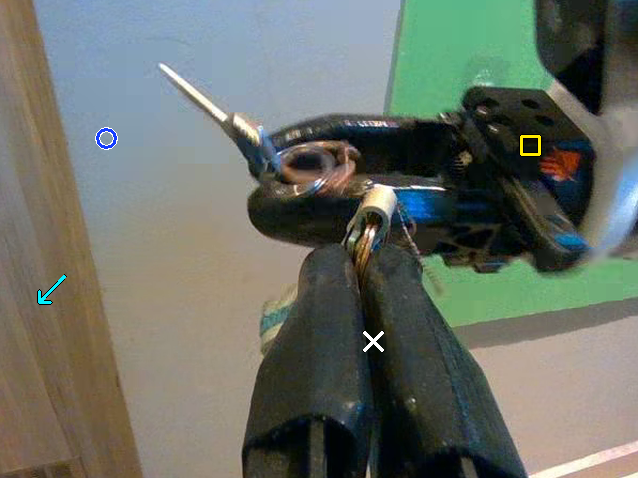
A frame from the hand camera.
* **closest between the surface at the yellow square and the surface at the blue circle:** surface at the yellow square
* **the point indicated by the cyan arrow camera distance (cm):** 59.9
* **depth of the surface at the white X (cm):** 7.2
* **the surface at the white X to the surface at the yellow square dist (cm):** 8.9
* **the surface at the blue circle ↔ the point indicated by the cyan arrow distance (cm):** 35.7
